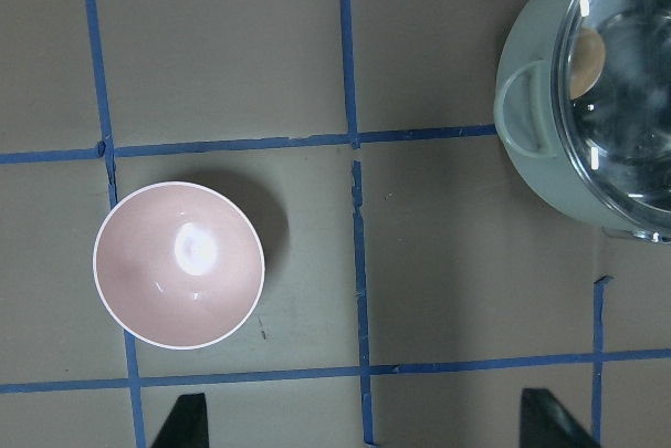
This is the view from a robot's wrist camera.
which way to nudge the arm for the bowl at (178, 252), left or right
Left.

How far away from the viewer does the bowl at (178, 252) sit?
50.3 centimetres.

